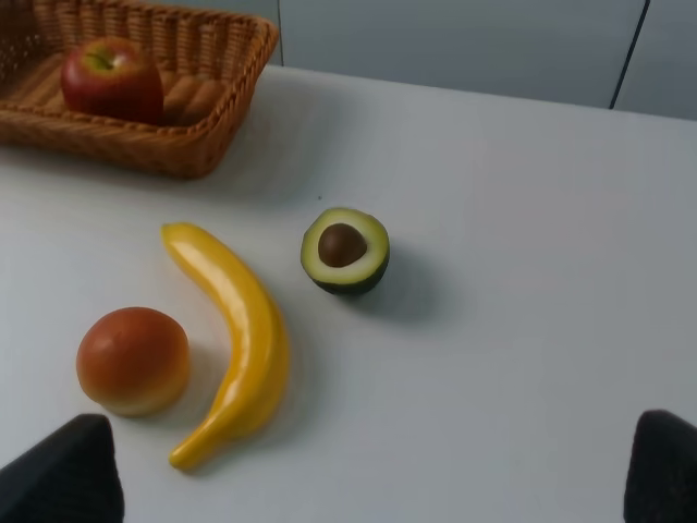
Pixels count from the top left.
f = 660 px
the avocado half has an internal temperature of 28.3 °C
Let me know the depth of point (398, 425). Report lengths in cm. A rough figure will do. 41
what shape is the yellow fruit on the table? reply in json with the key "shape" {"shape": "curved"}
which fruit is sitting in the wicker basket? a red apple
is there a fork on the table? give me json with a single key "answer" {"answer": "no"}
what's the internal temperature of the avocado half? the avocado half's internal temperature is 28.3 °C.
